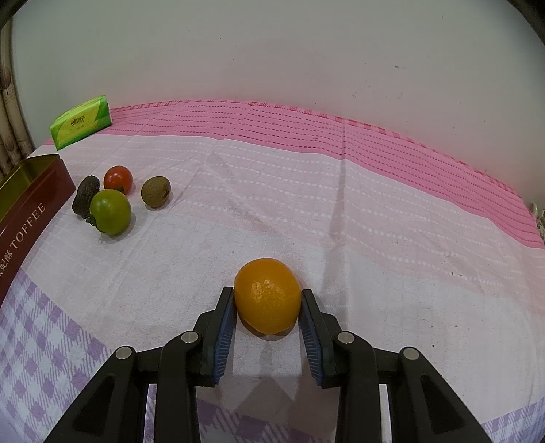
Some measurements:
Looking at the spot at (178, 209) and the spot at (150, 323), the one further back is the spot at (178, 209).
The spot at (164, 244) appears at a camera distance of 146 mm.
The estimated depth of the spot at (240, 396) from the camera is 85 mm.
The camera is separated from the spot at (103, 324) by 99 mm.
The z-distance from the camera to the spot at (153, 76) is 349 mm.
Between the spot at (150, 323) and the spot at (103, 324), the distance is 35 mm.
